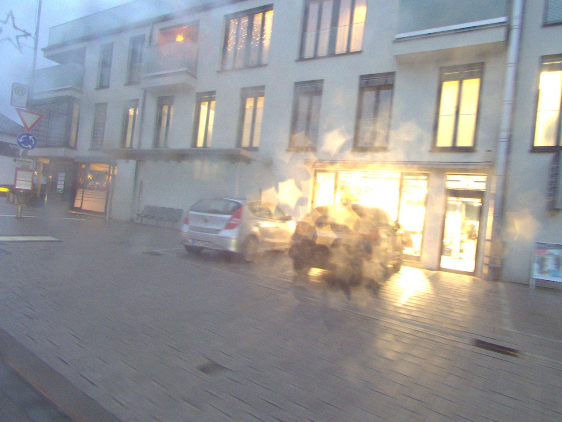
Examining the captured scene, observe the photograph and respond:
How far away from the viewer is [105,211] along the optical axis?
61.2ft

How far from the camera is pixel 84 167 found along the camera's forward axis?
2049 centimetres

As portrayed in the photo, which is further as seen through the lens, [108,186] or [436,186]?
[108,186]

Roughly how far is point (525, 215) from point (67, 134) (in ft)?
70.3

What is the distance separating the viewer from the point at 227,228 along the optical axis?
7696 mm

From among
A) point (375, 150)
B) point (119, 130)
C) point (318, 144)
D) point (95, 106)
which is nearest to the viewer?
point (375, 150)

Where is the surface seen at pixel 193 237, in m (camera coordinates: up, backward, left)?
(-0.57, -7.94, 1.98)

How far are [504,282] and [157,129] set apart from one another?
1527 centimetres

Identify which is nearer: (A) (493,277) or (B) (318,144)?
(A) (493,277)

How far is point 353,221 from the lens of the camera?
239 inches

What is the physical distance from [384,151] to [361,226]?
219 inches

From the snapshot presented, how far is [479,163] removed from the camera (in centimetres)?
916

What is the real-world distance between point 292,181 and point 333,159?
1.71 meters

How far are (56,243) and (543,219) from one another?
39.3ft

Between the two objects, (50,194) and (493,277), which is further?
(50,194)

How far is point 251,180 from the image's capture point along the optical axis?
533 inches

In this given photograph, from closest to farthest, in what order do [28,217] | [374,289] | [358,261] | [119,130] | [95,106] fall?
1. [358,261]
2. [374,289]
3. [28,217]
4. [119,130]
5. [95,106]

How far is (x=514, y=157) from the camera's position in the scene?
8.94 meters

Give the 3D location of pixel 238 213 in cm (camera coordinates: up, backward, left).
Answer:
(-5, -789, 95)

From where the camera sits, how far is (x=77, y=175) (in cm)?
2031

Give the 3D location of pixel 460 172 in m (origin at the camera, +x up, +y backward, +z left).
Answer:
(1.06, -9.61, -5.12)

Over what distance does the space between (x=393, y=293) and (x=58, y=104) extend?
69.6ft

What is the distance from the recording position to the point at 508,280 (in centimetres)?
881
